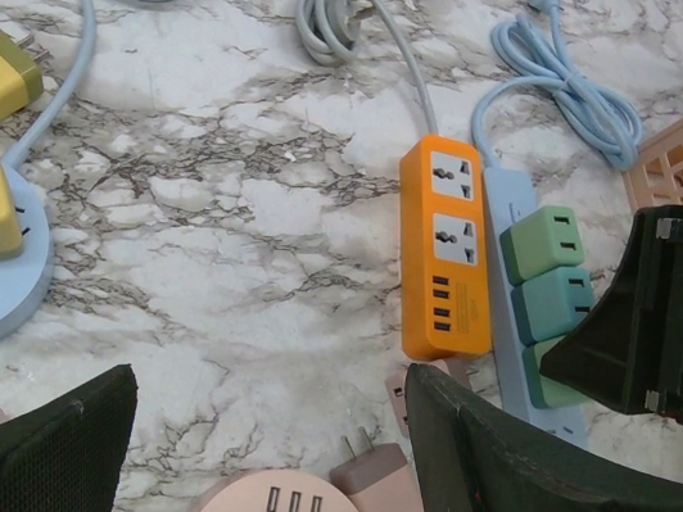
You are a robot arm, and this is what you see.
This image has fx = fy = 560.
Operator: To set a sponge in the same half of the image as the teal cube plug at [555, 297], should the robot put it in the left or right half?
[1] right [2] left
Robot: 1
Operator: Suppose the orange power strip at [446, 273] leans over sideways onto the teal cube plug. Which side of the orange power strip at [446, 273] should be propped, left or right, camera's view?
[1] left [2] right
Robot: 2
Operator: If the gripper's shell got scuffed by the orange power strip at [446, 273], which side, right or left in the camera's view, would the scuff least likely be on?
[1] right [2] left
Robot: 2
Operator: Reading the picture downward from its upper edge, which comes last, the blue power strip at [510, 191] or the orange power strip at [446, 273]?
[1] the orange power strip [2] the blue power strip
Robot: 1
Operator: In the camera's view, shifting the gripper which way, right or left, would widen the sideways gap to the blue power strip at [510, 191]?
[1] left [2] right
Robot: 1
